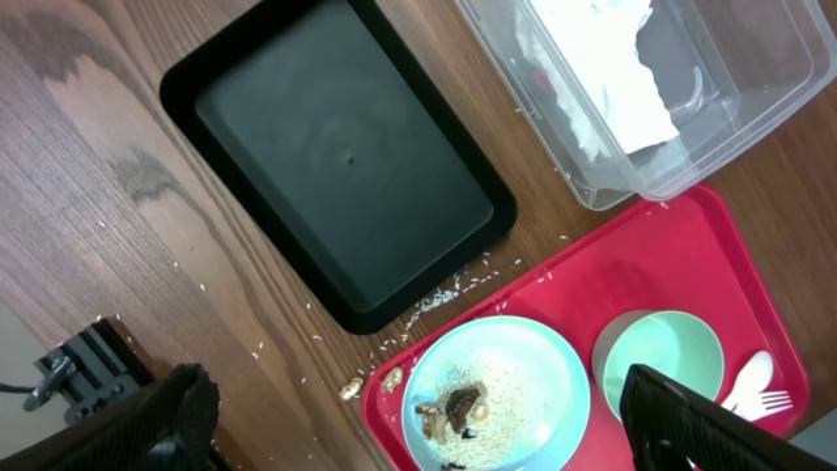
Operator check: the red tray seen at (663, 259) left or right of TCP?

To reach the red tray seen at (663, 259), the hand has to go right.

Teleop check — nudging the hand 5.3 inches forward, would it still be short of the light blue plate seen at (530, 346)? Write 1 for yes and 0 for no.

1

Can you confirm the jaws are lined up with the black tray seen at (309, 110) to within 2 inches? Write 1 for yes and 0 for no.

0

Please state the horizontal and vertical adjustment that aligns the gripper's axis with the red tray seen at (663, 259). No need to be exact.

In gripper coordinates, pointing the fingers straight at the red tray seen at (663, 259) calls for a shift of 10 inches right and 6 inches down.

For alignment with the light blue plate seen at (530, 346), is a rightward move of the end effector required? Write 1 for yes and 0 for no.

1

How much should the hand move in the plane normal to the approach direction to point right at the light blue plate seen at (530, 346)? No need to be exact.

In the tool frame, pointing the fingers straight at the light blue plate seen at (530, 346) calls for a shift of 4 inches right and 8 inches down.

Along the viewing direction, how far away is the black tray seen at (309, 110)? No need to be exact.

The camera sees the black tray seen at (309, 110) at a depth of 15 inches.

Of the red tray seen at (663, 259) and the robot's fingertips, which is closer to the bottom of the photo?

The robot's fingertips are closer to the bottom edge than the red tray seen at (663, 259).

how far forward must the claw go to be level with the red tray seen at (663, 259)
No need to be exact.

Only counting the approach direction, the red tray seen at (663, 259) is forward of the fingertip plane by 12 inches.

